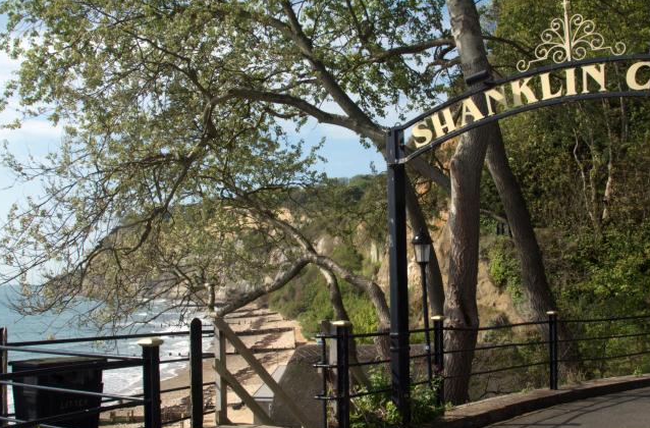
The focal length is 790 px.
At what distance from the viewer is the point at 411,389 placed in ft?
28.0

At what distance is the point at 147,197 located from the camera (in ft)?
44.2

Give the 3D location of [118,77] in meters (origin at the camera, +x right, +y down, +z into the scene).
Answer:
(-3.07, -2.03, 11.93)

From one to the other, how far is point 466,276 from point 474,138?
7.13 ft

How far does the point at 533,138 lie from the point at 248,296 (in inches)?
393

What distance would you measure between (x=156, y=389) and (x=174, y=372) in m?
40.6

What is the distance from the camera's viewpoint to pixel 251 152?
16.9 meters

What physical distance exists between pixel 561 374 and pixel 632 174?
33.0ft

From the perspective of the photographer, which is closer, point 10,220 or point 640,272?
point 10,220

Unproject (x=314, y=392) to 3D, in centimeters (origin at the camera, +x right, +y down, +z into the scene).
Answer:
(-19, 326, 1435)

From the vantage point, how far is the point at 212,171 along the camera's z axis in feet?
53.4

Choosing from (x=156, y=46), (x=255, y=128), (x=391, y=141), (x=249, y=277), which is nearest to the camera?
(x=391, y=141)

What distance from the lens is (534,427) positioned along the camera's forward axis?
8.77 m

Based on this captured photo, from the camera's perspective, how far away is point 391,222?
8.61 meters

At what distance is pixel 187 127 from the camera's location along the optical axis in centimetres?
1323

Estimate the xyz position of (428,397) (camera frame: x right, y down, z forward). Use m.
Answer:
(1.14, 2.03, 8.60)

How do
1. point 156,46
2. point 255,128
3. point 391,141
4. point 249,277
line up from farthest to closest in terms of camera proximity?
point 249,277
point 255,128
point 156,46
point 391,141

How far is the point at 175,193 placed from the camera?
14304 mm

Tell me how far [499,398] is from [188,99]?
700 centimetres

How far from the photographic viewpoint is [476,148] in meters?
12.2

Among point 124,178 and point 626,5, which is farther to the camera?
point 626,5

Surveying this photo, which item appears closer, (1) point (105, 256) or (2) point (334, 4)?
(1) point (105, 256)

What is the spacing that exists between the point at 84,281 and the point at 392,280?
6.76 meters
